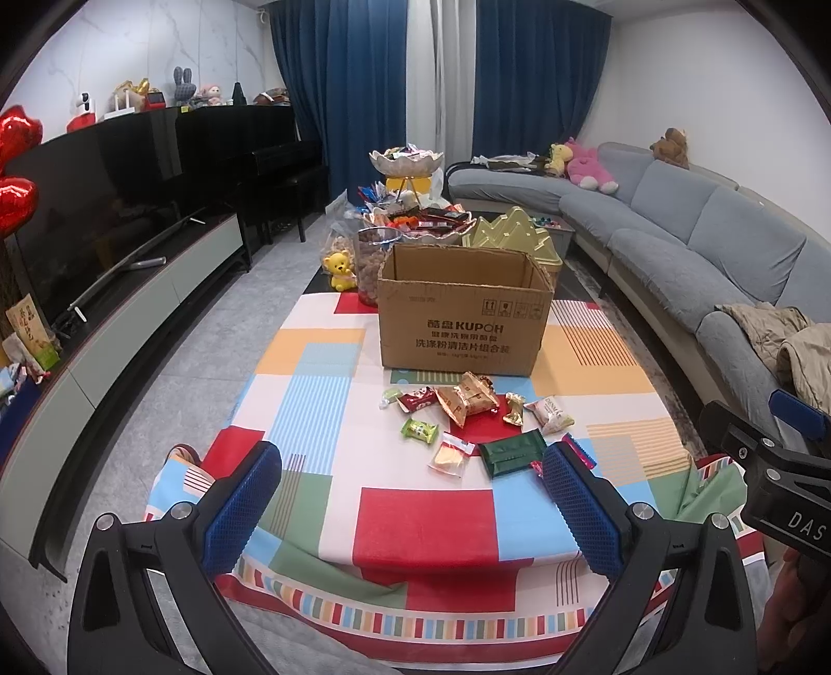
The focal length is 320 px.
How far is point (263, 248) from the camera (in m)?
2.07
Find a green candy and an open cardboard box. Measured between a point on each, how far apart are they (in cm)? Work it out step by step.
Green candy: pixel (418, 430), depth ≈ 39.0 cm
Open cardboard box: pixel (463, 316), depth ≈ 41.4 cm
Offset in the image plane ≈ 15.6 cm
Depth offset = 41.4 - 39.0 = 2.4 cm
Straight-line distance = √(offset in the image plane² + depth offset²) = √(15.6² + 2.4²) = 15.8 cm
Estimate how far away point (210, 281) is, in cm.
137.6
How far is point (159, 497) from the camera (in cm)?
24.0
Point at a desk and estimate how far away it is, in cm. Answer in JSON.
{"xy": [426, 514], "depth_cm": 31.7}
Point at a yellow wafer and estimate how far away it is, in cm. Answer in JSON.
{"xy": [450, 459], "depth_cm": 36.1}
